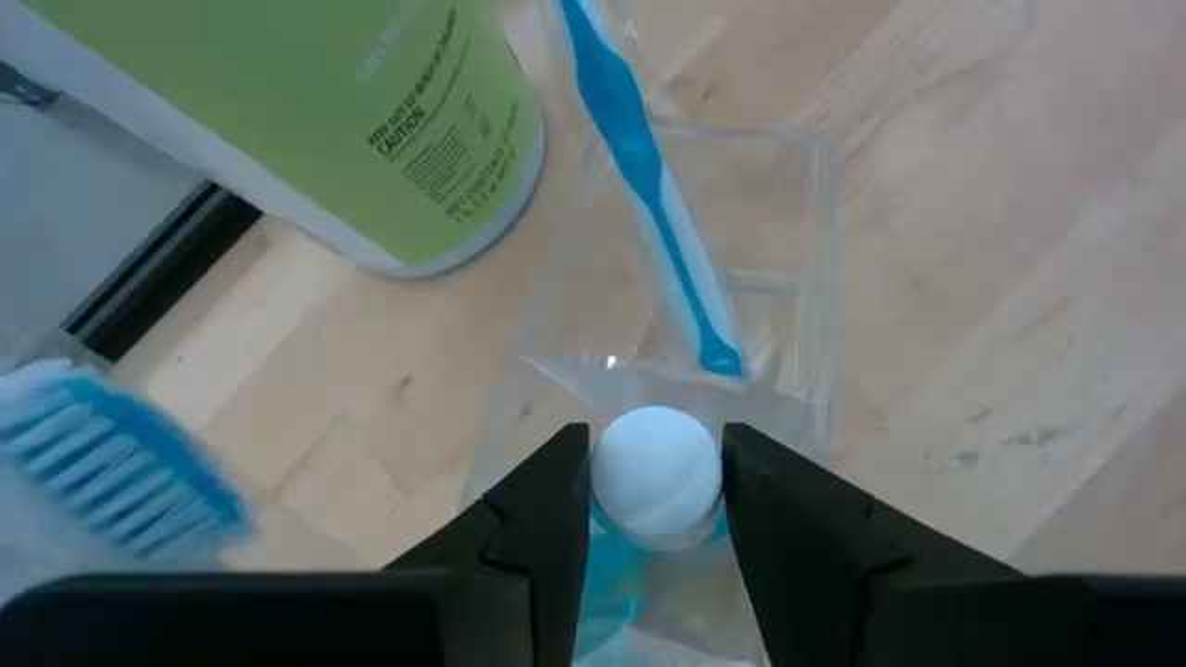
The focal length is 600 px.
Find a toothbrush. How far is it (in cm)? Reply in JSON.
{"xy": [697, 304], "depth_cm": 15.8}
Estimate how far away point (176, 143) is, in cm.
15.3
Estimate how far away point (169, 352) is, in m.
0.276
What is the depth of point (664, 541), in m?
0.097
